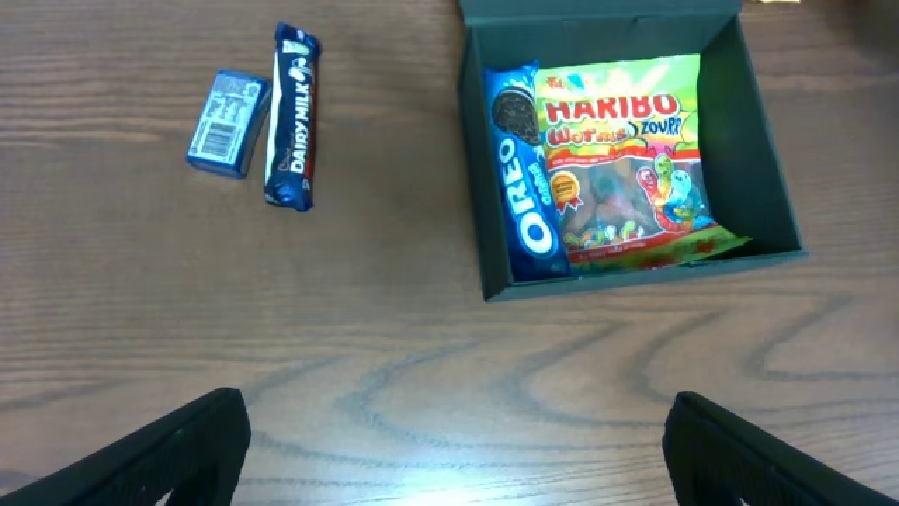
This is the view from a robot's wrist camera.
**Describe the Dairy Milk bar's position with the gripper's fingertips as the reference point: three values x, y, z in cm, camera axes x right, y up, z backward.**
(-11.8, 13.5, -24.3)

